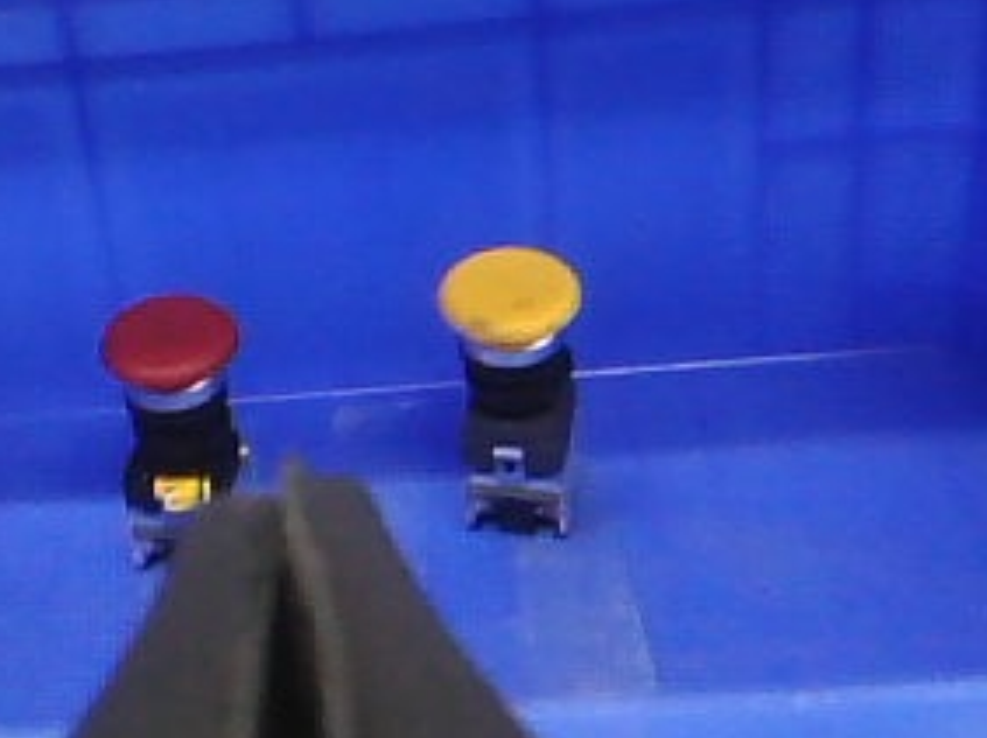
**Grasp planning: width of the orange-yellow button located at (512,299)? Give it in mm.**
38 mm

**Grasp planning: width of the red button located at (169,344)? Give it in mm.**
38 mm

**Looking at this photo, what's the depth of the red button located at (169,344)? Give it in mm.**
477 mm

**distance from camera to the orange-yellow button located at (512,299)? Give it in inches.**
19 in

